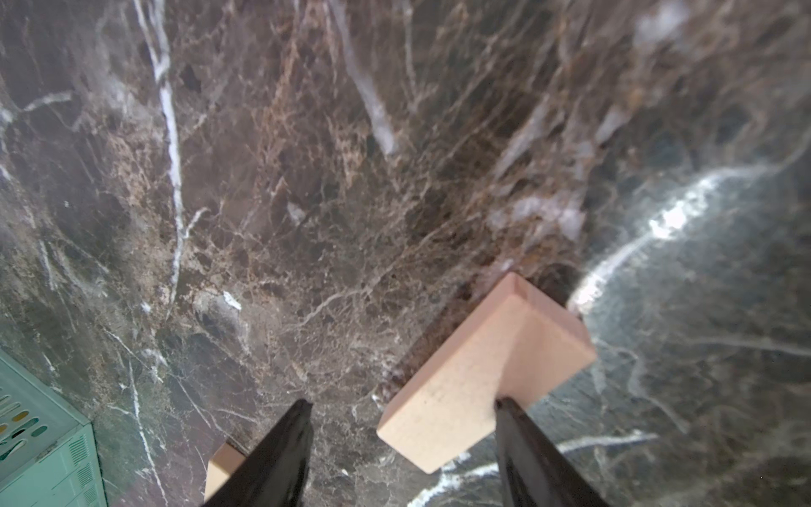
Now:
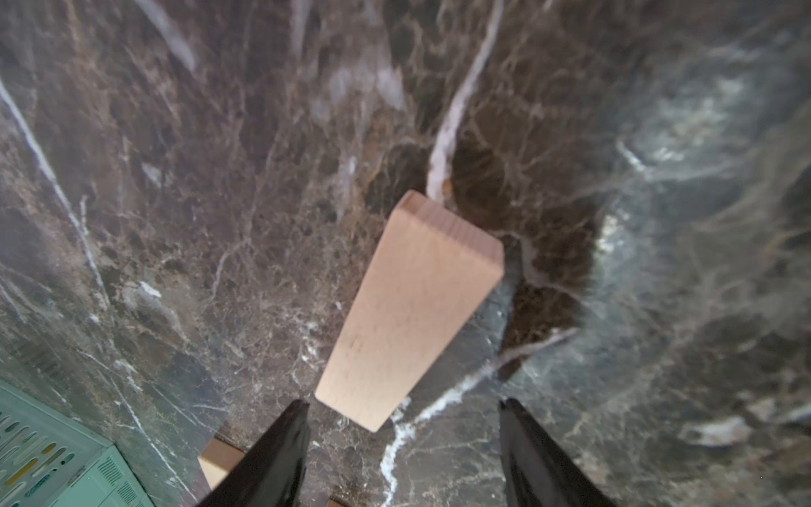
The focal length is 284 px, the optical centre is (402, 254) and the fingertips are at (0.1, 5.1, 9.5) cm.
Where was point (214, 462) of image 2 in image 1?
[223, 467]
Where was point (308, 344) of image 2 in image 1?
[384, 387]
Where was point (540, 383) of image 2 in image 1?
[605, 470]
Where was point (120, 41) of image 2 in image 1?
[324, 111]
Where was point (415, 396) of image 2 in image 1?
[475, 454]
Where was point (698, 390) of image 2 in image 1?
[746, 505]
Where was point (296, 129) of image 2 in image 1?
[466, 225]
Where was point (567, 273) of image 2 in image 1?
[666, 393]
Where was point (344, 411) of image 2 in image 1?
[403, 450]
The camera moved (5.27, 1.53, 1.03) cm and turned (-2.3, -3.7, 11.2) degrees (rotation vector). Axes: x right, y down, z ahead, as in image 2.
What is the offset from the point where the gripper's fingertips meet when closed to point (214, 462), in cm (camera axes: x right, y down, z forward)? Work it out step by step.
Match in image 1: (223, 467)
Lens distortion: small
Corrected for the turn = (223, 467) rotated by (2.3, 3.7, -11.2) degrees = (293, 470)
Shift in x = 293 − 214 = 79 px
Pixels from centre = 293 − 402 = -109 px
Depth = (focal length × move right − pixels from centre × move ahead) ÷ shift = (284 × 5.27 − (-109) × 1.03) ÷ 79 = (1496.68 − (-112.27)) ÷ 79 = 1608.95 ÷ 79 = 20.4 cm
Right of the camera ≈ -13.5 cm
Down from the camera ≈ 13.9 cm
From the fingertips = (right, down, depth) − fingertips = (-13.5, 13.9, 20.4) − (0.1, 5.1, 9.5) = (-13.6, 8.8, 10.9) cm
Between the fingers? no
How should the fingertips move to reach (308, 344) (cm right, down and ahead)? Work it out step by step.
Match in image 1: (384, 387)
Lens distortion: small
Corrected for the turn = (384, 387) rotated by (2.3, 3.7, -11.2) degrees = (427, 373)
Shift in x = 427 − 308 = 119 px
Pixels from centre = 427 − 402 = 25 px
Depth = (focal length × move right − pixels from centre × move ahead) ÷ shift = (284 × 5.27 − 25 × 1.03) ÷ 119 = (1496.68 − 25.75) ÷ 119 = 1470.93 ÷ 119 = 12.4 cm
Right of the camera ≈ -4.1 cm
Down from the camera ≈ 3.7 cm
From the fingertips = (right, down, depth) − fingertips = (-4.1, 3.7, 12.4) − (0.1, 5.1, 9.5) = (-4.2, -1.4, 2.9) cm
Between the fingers? no
